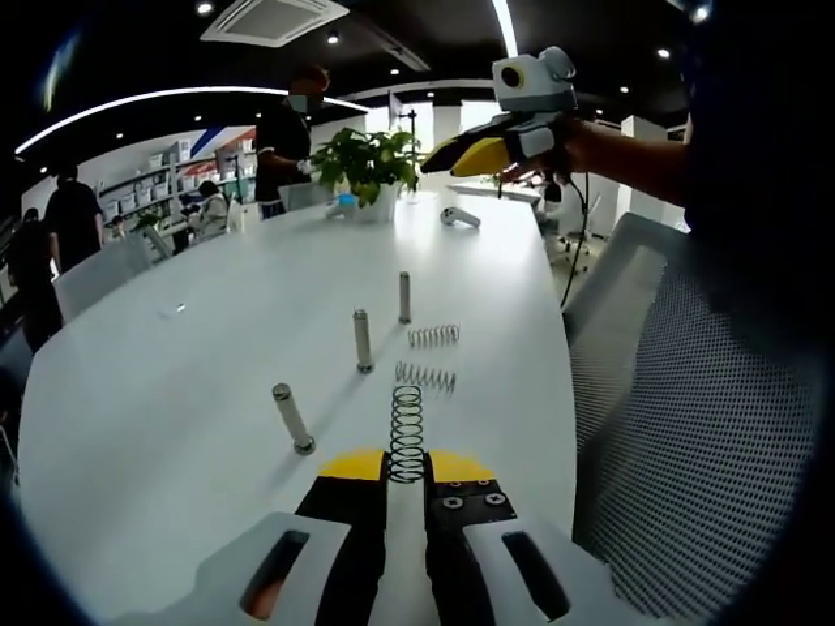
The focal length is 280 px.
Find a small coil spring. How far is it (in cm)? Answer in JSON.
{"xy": [410, 374], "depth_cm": 24.7}
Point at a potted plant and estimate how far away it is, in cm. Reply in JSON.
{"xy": [375, 162], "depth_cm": 71.2}
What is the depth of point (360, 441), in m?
0.186
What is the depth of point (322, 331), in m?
0.309
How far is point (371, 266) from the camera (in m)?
0.488
